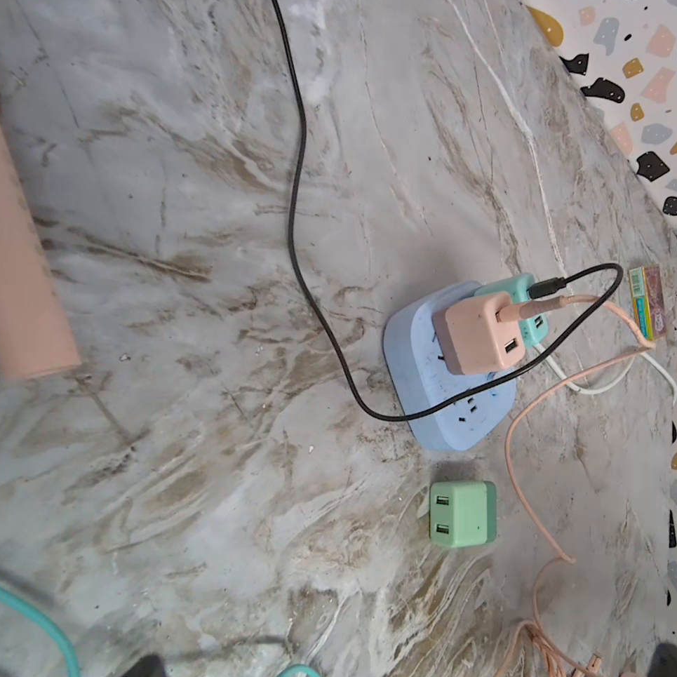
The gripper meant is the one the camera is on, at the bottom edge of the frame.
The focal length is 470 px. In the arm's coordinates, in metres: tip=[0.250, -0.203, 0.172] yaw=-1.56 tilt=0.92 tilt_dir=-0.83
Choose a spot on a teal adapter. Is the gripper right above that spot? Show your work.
Teal adapter: pixel (519, 287)
Spot straight below the gripper: (146, 557)
Gap right in the picture ~ 0.177 m
Gap up in the picture ~ 0.136 m
Picture right, in the arm's axes = (cos(yaw), sin(yaw)) = (cos(-1.56), sin(-1.56)) = (0.011, -1.000)
Picture up, in the arm's axes = (-sin(yaw), cos(yaw)) = (1.000, 0.011)
Move = gap right * picture right + gap up * picture up = 0.177 * (0.011, -1.000) + 0.136 * (1.000, 0.011) = (0.138, -0.176) m
Target = tip + move = (0.250, -0.203) + (0.138, -0.176) = (0.388, -0.379) m
Length of the move = sqrt(0.138**2 + (-0.176)**2) = 0.224 m
Lined up (within 0.02 m)? 0.224 >= 0.02, so no
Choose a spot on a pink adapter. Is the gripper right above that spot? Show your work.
Pink adapter: pixel (470, 337)
Spot straight below the gripper: (146, 557)
Gap right in the picture ~ 0.153 m
Gap up in the picture ~ 0.107 m
Picture right, in the arm's axes = (cos(yaw), sin(yaw)) = (cos(-1.56), sin(-1.56)) = (0.011, -1.000)
Picture up, in the arm's axes = (-sin(yaw), cos(yaw)) = (1.000, 0.011)
Move = gap right * picture right + gap up * picture up = 0.153 * (0.011, -1.000) + 0.107 * (1.000, 0.011) = (0.109, -0.152) m
Target = tip + move = (0.250, -0.203) + (0.109, -0.152) = (0.359, -0.355) m
Length of the move = sqrt(0.109**2 + (-0.152)**2) = 0.187 m
Lined up (within 0.02 m)? 0.187 >= 0.02, so no
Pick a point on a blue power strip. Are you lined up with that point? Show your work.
Blue power strip: pixel (456, 421)
Spot straight below the gripper: (146, 557)
Gap right in the picture ~ 0.174 m
Gap up in the picture ~ 0.062 m
Picture right, in the arm's axes = (cos(yaw), sin(yaw)) = (cos(-1.56), sin(-1.56)) = (0.011, -1.000)
Picture up, in the arm's axes = (-sin(yaw), cos(yaw)) = (1.000, 0.011)
Move = gap right * picture right + gap up * picture up = 0.174 * (0.011, -1.000) + 0.062 * (1.000, 0.011) = (0.064, -0.173) m
Target = tip + move = (0.250, -0.203) + (0.064, -0.173) = (0.314, -0.376) m
Length of the move = sqrt(0.064**2 + (-0.173)**2) = 0.184 m
Lined up (within 0.02 m)? 0.184 >= 0.02, so no
